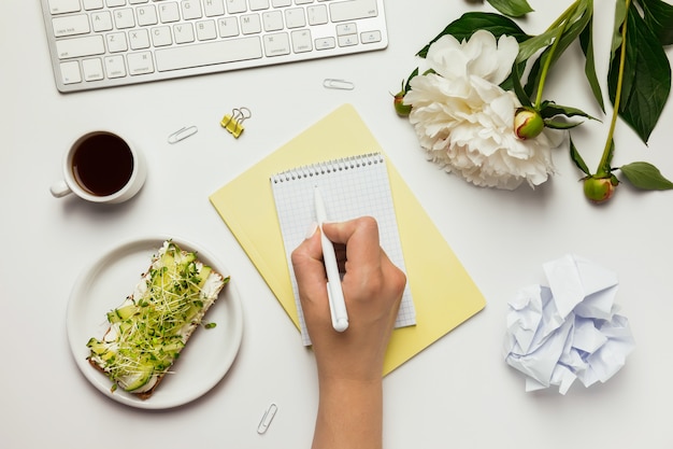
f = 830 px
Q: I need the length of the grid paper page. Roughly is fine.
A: 6 inches
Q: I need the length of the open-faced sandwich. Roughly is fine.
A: 5 inches
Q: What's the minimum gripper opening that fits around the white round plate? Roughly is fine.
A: 6 inches
